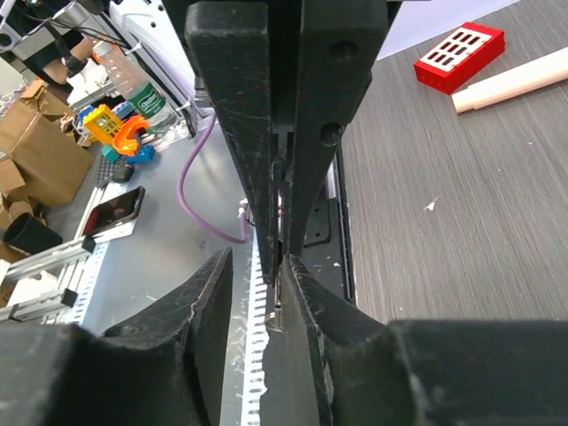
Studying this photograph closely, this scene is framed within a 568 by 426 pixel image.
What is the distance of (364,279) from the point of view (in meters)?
0.45

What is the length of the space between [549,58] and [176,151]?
64.4 centimetres

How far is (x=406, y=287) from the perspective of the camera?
1.376 ft

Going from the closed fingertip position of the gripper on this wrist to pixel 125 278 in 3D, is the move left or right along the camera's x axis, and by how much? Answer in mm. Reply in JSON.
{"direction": "left", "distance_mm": 265}

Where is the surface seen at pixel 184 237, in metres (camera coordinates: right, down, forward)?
(-0.169, 0.041, 0.640)

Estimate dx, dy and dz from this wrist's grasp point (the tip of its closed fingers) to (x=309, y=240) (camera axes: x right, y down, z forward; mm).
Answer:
(44, 19, 355)

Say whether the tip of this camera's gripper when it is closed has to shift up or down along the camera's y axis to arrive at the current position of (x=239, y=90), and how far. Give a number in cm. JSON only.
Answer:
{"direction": "up", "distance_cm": 5.4}

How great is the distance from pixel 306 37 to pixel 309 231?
1.376 feet

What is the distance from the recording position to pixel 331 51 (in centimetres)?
10.4

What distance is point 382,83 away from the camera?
621 mm

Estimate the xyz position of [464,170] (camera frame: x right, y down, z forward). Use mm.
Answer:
(213, -50, 465)

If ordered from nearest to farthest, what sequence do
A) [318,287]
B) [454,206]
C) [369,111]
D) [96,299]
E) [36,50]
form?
1. [318,287]
2. [454,206]
3. [369,111]
4. [96,299]
5. [36,50]

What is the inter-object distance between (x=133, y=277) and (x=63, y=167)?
264.1 cm

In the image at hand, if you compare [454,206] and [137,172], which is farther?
[137,172]

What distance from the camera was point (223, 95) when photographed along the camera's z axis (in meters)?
0.12

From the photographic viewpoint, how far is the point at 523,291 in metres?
0.37

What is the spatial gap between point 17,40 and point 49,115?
8.845ft

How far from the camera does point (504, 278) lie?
0.38 meters

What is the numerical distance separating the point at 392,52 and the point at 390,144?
0.22 metres

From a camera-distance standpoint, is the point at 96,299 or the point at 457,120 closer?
the point at 457,120

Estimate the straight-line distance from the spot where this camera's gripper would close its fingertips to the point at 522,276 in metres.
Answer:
0.33

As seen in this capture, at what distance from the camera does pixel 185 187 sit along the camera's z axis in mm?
719

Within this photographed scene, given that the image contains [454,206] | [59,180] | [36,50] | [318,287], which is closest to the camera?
[318,287]

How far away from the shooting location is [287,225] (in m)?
0.16

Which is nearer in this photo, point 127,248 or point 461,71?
point 461,71

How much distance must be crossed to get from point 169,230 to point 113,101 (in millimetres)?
785

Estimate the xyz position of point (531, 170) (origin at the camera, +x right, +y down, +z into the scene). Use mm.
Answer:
(267, -46, 429)
